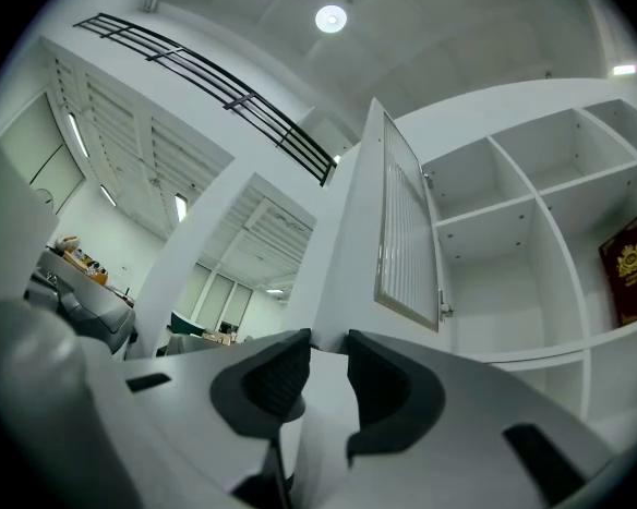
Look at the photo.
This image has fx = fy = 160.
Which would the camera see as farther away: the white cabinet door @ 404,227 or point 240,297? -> Point 240,297.
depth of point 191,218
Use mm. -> ~997mm.
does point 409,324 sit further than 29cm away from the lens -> No.
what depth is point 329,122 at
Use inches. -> ~125.2in.
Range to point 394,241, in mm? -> ~176mm.
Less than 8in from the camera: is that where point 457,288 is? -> No.
